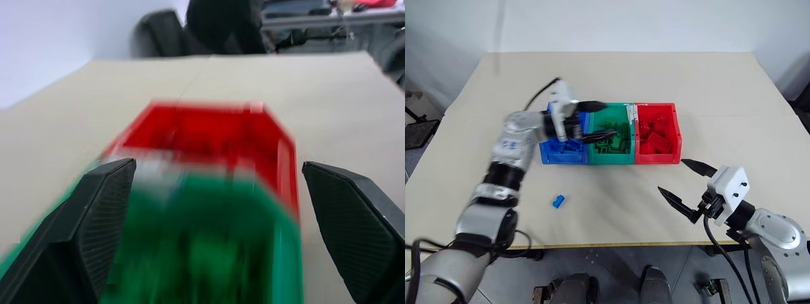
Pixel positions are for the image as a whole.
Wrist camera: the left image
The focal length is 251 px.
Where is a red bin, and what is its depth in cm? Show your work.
Position in the image: (215, 135)
Endpoints: (136, 118), (295, 166)
Size in the image = √((295 - 136)² + (166 - 118)²) = 166 px
Real size ≈ 19.4 cm
Depth = focal length · real size / size in the image = 251 · 19.4 / 166 = 29.3 cm
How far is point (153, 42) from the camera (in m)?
1.02
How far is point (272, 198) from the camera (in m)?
0.19
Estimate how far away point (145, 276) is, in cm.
19.2
